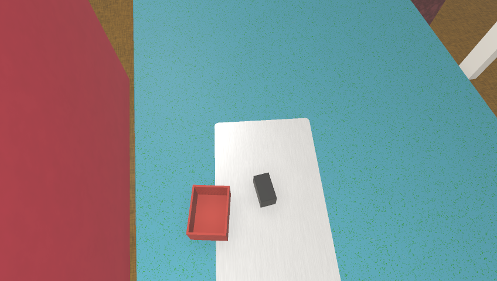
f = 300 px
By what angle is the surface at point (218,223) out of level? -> 0°
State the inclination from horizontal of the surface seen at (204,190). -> 90°
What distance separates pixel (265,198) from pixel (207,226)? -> 124 millimetres
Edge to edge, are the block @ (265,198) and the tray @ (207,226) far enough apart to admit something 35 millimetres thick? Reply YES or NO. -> YES
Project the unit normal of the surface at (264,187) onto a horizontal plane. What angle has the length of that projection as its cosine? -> 90°
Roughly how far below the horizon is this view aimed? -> 60°
